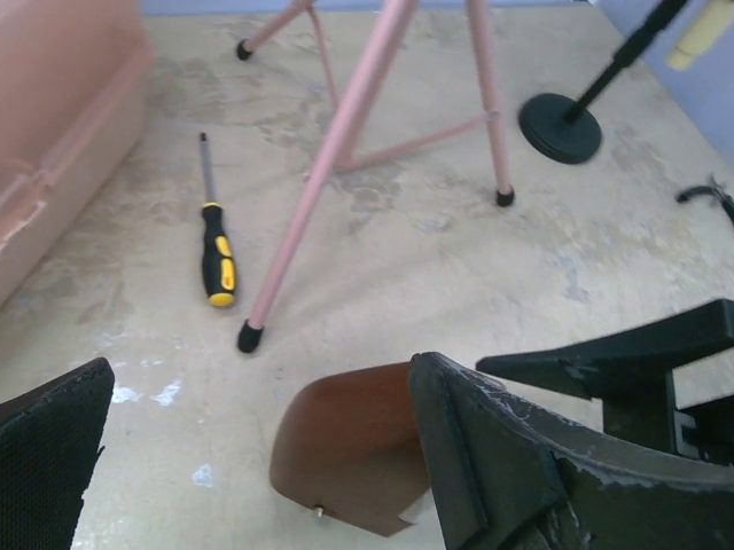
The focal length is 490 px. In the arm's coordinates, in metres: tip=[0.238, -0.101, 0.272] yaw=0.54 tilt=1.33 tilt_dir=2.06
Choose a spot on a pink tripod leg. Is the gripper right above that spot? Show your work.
Pink tripod leg: at (379, 54)
Where the gripper would land: (219, 474)
Offset right in the image ~ 0.073 m
Offset up in the image ~ 0.225 m
Image right, in the arm's axes = (cos(yaw), sin(yaw)) = (cos(0.54), sin(0.54)) = (0.858, 0.514)
Image up, in the arm's axes = (-sin(yaw), cos(yaw)) = (-0.514, 0.858)
Move = offset right * image right + offset up * image up = 0.073 * (0.858, 0.514) + 0.225 * (-0.514, 0.858) = (-0.053, 0.231) m
Goal = tip + move = (0.238, -0.101) + (-0.053, 0.231) = (0.185, 0.130) m
Distance to move = sqrt((-0.053)**2 + 0.231**2) = 0.237 m
Lined up (within 0.02 m)? 0.237 >= 0.02, so no
